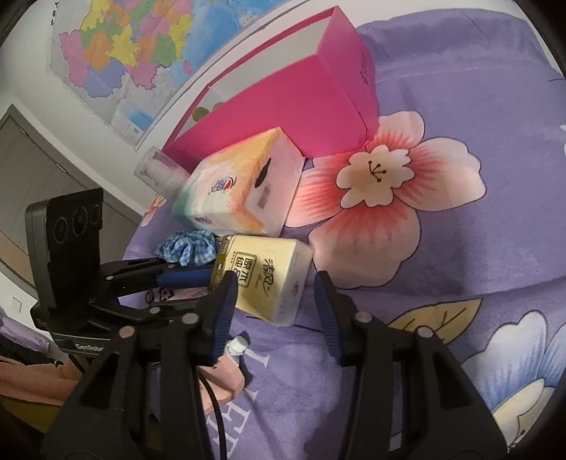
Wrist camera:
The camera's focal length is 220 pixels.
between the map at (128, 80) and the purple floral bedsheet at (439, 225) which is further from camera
The map is the farther one.

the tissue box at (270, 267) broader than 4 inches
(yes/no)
No.

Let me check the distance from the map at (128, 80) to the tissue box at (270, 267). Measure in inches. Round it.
I'd say 25 inches.

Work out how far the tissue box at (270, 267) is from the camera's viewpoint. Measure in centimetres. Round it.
That's 13 centimetres.

